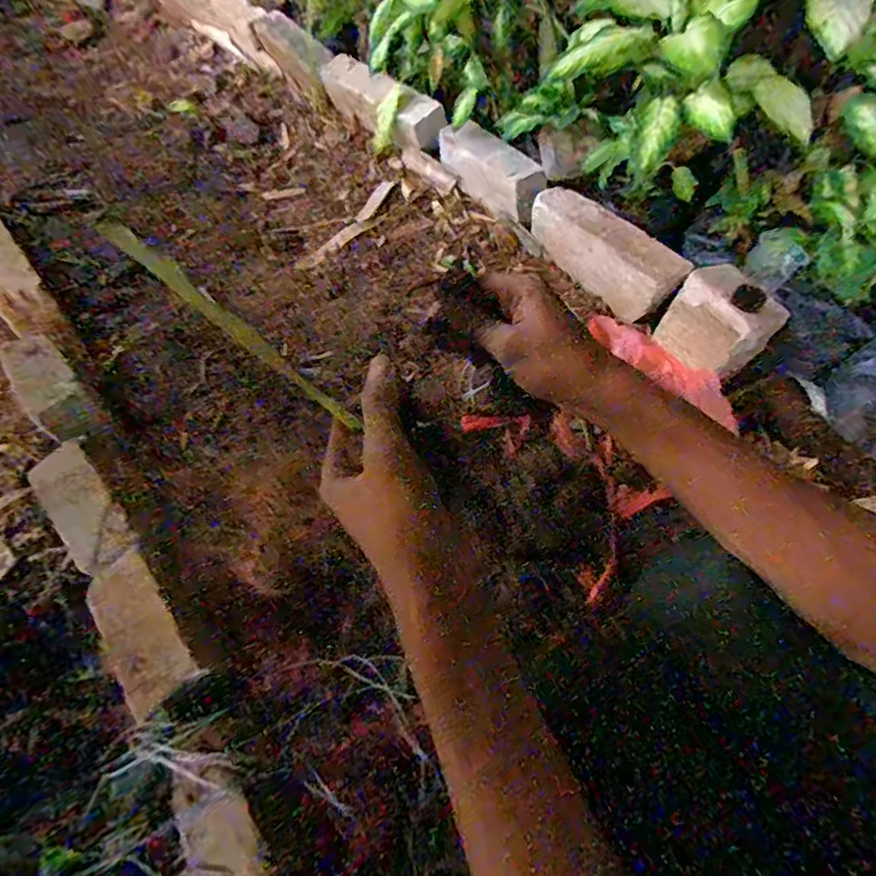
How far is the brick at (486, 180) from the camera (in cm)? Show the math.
Edge pixels: (439, 137), (535, 198)
Real size ≈ 22.6 cm
Size in pixels = √((535 - 439)² + (198 - 137)²) = 114 px
Focal length ≈ 560 px
Depth = focal length · real size / size in pixels = 560 · 22.6 / 114 = 111.0 cm
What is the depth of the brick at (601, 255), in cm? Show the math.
Edge pixels: (533, 201), (673, 293)
Real size ≈ 29.3 cm
Size in pixels = √((673 - 533)² + (293 - 201)²) = 168 px
Depth = focal length · real size / size in pixels = 560 · 29.3 / 168 = 97.7 cm
